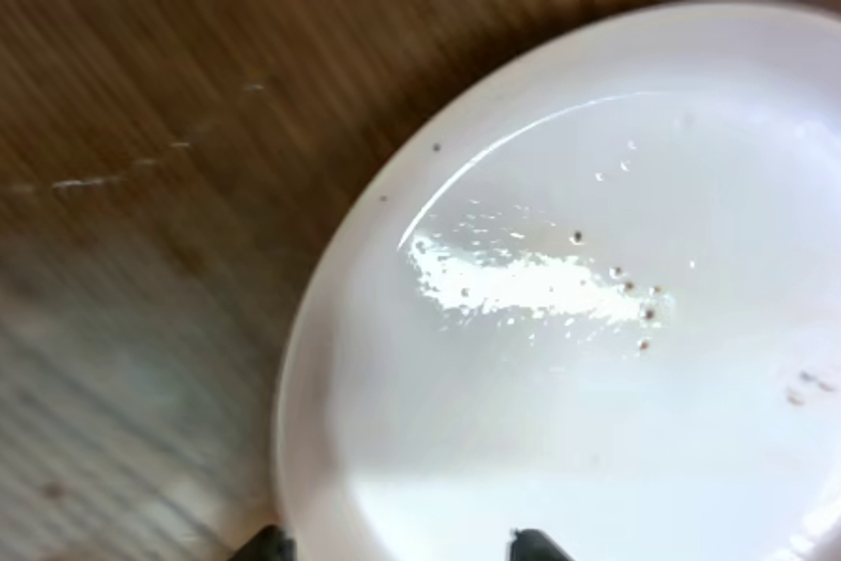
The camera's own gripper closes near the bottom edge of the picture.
Q: Should you shift left or right to be lined up with the white plate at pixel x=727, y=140?
A: right
Q: If the end effector travels 4 centimeters straight along where it's pointed, does it stop short of the white plate? True or false?
A: true
Q: In the gripper's frame of reference, is the white plate up or down from the jaws' axis, and how much?
A: 5.2 centimeters up
